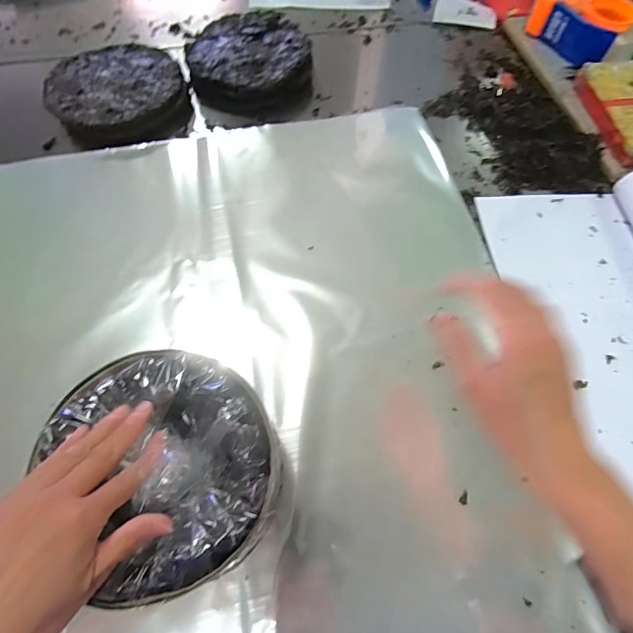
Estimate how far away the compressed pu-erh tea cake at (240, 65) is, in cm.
67.4
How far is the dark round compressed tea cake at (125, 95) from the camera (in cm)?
64.3
